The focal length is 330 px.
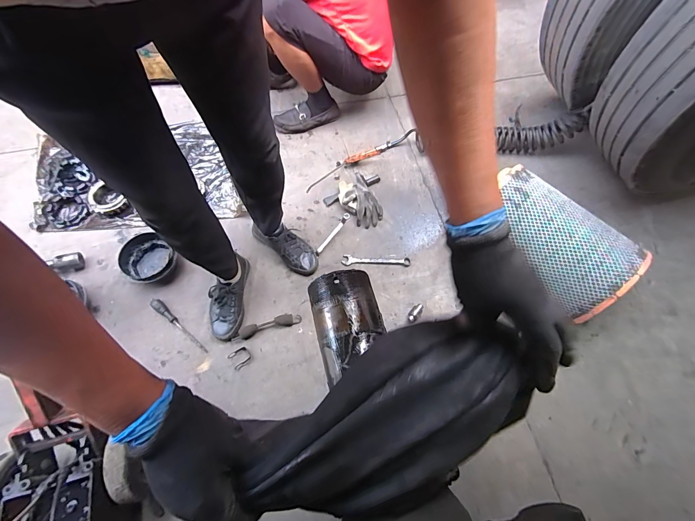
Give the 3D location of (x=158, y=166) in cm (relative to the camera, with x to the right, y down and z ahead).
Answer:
(-32.0, -15.9, 55.9)

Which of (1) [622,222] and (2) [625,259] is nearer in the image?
(2) [625,259]

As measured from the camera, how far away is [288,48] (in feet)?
3.355

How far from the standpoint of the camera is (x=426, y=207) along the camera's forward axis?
1.180 meters

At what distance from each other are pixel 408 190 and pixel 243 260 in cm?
63.4

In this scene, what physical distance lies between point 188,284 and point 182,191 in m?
0.506

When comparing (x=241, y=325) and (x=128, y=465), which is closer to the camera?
(x=128, y=465)

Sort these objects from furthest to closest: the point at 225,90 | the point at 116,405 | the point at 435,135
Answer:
the point at 225,90, the point at 435,135, the point at 116,405

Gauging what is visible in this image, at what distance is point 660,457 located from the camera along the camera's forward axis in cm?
87.3

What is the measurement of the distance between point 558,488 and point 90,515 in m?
1.081

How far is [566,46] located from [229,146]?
1.112m

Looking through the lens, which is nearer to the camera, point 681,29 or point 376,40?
point 681,29

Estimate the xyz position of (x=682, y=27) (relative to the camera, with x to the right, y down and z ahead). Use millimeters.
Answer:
(751, -522, 741)

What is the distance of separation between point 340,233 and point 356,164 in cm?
31.4

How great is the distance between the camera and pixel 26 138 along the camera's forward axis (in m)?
1.196

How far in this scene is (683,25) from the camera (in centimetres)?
73.9

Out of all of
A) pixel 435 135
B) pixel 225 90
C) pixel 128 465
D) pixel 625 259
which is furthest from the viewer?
pixel 625 259

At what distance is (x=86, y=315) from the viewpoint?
272mm

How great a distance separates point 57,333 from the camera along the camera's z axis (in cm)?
24.7

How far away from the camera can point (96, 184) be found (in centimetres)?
115.3

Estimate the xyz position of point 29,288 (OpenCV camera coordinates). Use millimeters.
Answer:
(-235, 21, 244)

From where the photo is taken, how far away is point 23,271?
24.6cm

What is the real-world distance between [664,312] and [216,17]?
143.5 centimetres
